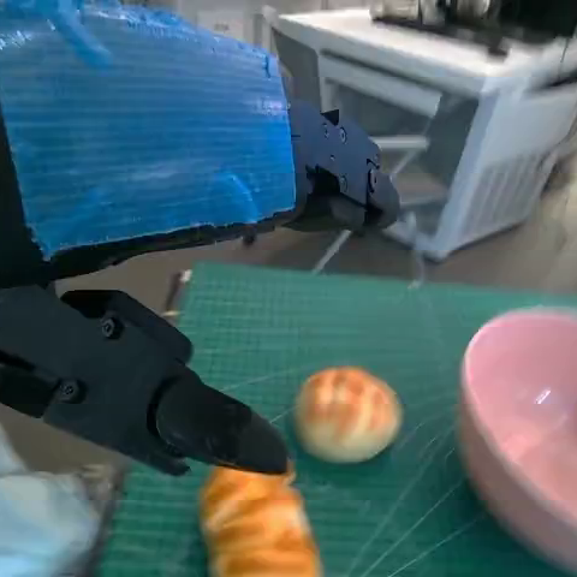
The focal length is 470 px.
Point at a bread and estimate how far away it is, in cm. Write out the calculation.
Pixel: (346, 409)
Opposite edges: (295, 414), (402, 414)
Apparent span = 402 - 295 = 107 px
True span ≈ 8.3 cm
Depth = focal length * true span / apparent span = 470 * 8.3 / 107 = 36.5 cm
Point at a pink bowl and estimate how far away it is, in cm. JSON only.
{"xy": [573, 402], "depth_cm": 38.1}
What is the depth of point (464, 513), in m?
0.33
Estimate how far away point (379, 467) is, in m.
0.35
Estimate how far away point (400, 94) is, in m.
1.27
